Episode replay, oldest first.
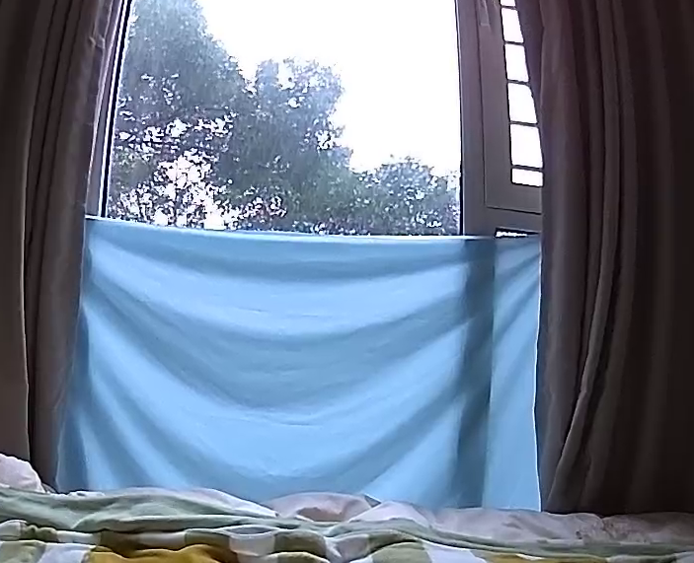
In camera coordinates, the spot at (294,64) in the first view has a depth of 145.7 cm.
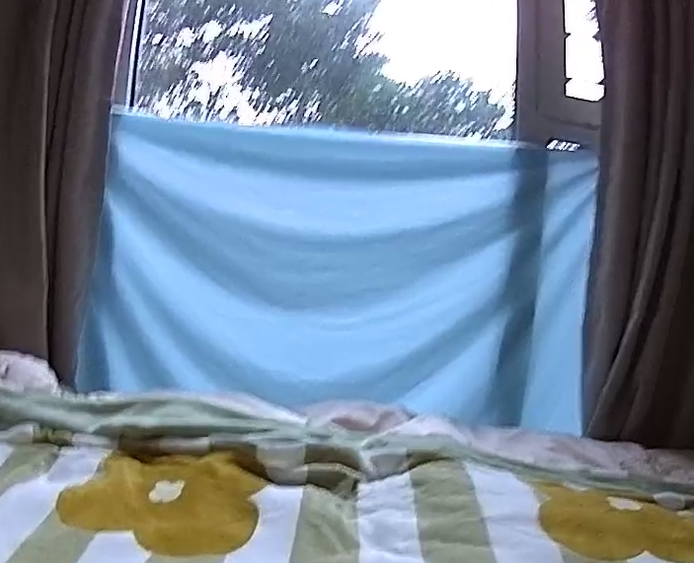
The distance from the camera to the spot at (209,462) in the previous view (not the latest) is 128.0 cm.
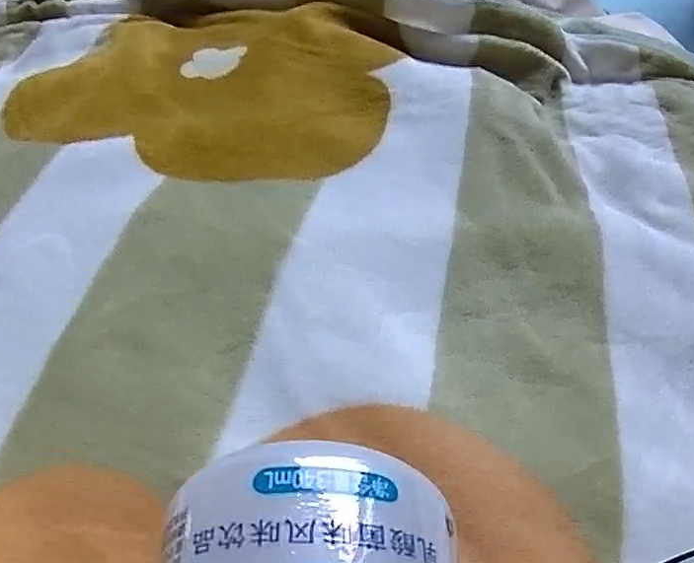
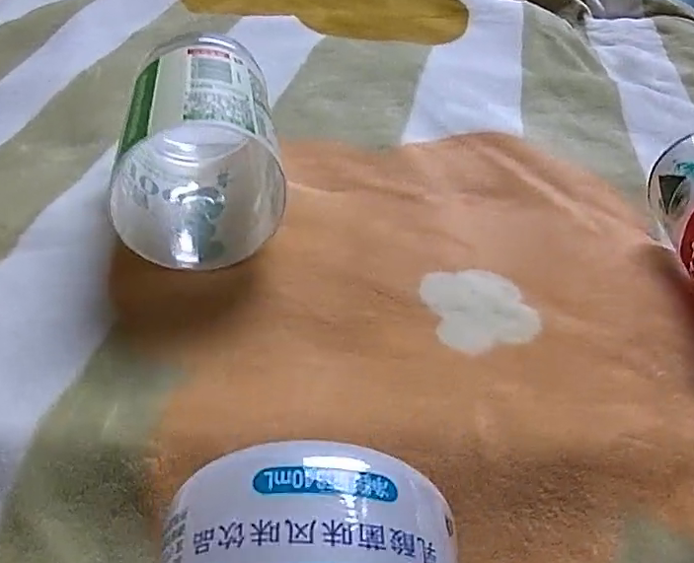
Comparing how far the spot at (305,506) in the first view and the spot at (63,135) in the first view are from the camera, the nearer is the spot at (305,506) in the first view.
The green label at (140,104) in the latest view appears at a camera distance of 21.6 cm.
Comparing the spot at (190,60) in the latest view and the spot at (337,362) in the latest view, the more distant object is the spot at (190,60) in the latest view.
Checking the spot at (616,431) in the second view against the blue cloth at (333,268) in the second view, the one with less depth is the spot at (616,431) in the second view.
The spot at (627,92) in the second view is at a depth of 108.7 cm.
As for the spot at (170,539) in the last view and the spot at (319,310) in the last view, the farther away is the spot at (319,310) in the last view.
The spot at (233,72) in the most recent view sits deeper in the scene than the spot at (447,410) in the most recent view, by 5.7 cm.
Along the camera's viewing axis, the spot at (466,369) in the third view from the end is 128.8 cm out.
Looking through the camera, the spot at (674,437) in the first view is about 116.3 cm away.
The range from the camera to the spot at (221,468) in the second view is 71.9 cm.
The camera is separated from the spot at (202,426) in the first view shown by 129.3 cm.
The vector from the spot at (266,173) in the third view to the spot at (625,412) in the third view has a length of 19.3 cm.
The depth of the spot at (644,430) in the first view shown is 115.1 cm.
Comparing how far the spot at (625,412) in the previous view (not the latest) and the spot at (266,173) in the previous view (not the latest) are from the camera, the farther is the spot at (266,173) in the previous view (not the latest).
